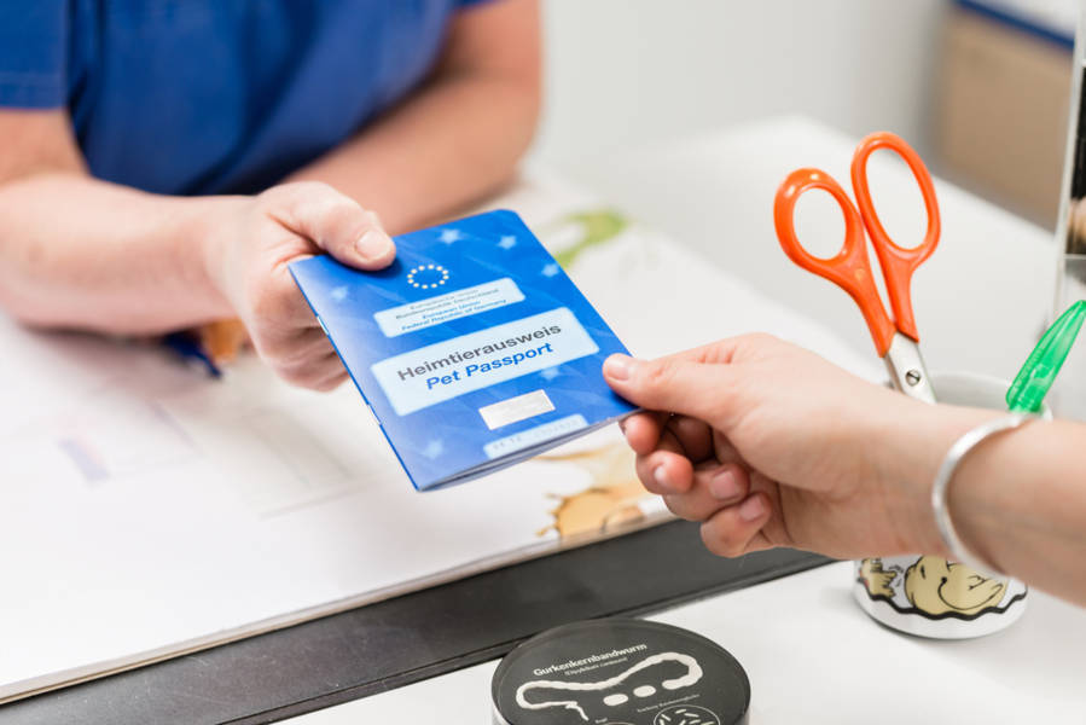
the blue pet passport booklet camera depth (cm): 81.0
estimated 3D distance, the blue pet passport booklet @ (469,347) to the orange-handled scissors @ (855,256) (cm): 18.2
nearer to lens (the surface at (105,451) / the orange-handled scissors): orange-handled scissors
